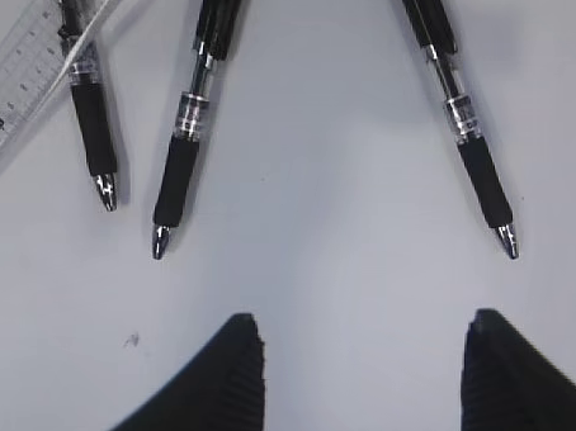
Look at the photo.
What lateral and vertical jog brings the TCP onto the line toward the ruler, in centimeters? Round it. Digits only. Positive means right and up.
-13, 2
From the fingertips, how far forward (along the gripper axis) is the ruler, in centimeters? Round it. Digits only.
16
